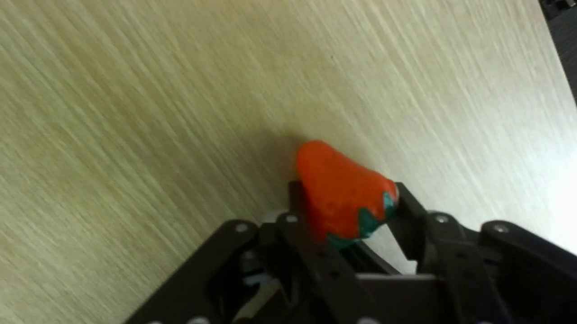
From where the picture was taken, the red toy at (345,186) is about 0.139 m away.
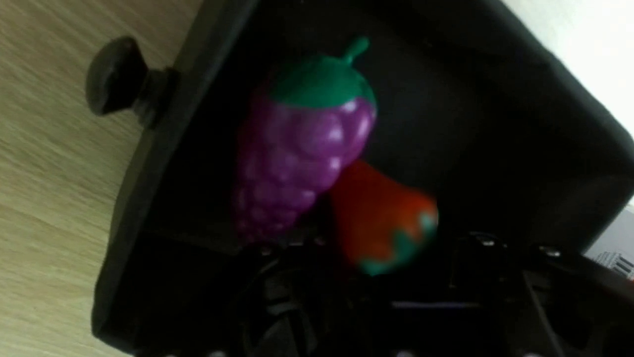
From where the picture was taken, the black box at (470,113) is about 0.184 m away.
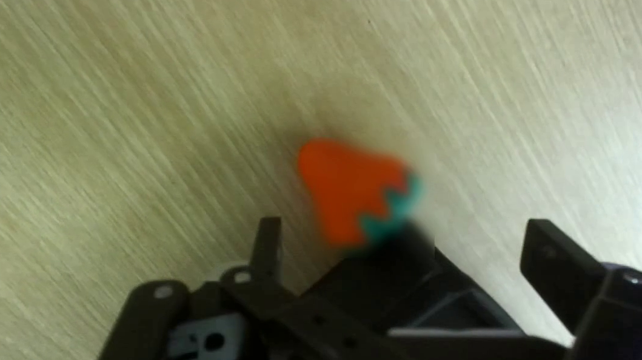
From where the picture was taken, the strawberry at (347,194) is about 0.169 m away.
